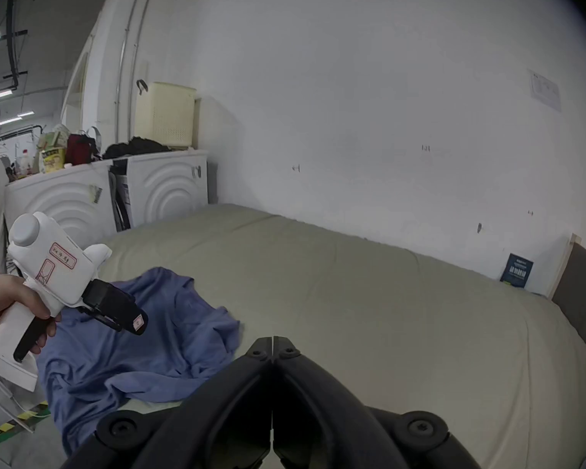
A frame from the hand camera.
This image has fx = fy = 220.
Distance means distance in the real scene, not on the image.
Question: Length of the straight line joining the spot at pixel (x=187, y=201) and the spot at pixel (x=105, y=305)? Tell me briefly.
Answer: The distance is about 44.9 inches.

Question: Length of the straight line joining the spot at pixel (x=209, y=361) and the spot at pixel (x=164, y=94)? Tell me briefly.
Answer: The distance is about 59.9 inches.

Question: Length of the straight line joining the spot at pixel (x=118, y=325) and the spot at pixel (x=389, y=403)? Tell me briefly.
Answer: The distance is about 17.3 inches.

